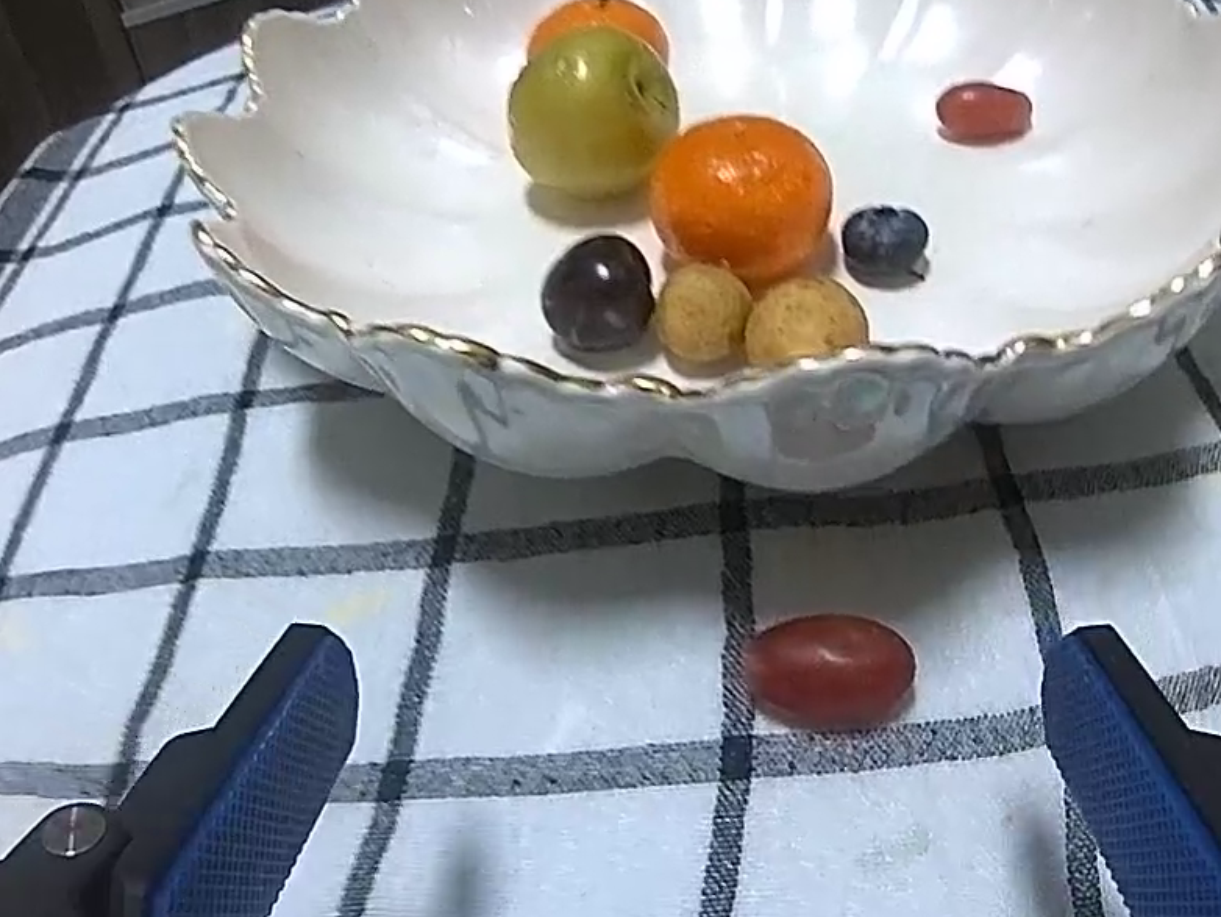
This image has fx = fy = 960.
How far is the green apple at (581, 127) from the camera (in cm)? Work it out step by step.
Actual size ≈ 4.7 cm
Edges: (545, 185), (638, 39)
Size in pixels = √((638 − 545)² + (185 − 39)²) = 173 px
Distance = focal length × actual size / size in pixels = 960 × 4.7 / 173 = 26.1 cm
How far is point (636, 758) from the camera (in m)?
0.160
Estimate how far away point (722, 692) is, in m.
0.168
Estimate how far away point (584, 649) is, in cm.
17.7
